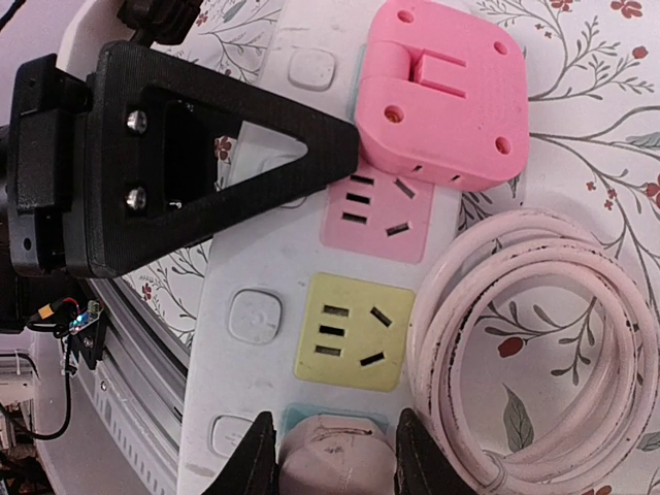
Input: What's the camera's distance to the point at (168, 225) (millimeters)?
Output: Looks like 85 mm.
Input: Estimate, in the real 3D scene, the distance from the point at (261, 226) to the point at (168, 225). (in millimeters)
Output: Around 29 mm, point to point.
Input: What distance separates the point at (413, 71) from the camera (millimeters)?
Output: It's 102 mm away.
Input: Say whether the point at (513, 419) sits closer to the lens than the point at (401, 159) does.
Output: no
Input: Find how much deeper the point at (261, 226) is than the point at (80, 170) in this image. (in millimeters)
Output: by 29 mm
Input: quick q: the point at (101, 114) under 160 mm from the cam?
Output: yes
